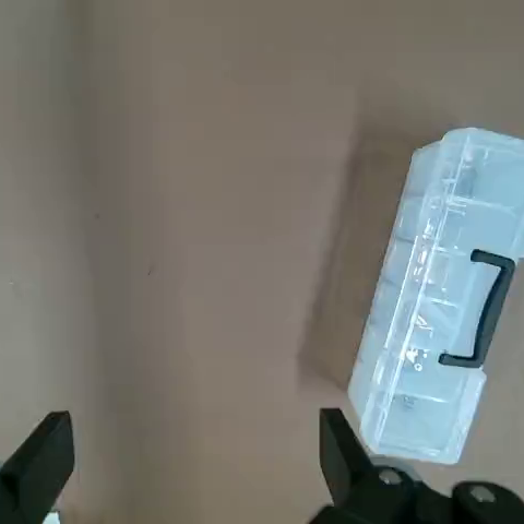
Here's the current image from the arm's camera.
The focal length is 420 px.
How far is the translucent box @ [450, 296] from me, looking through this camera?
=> approx. 46.0cm
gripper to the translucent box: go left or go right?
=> right
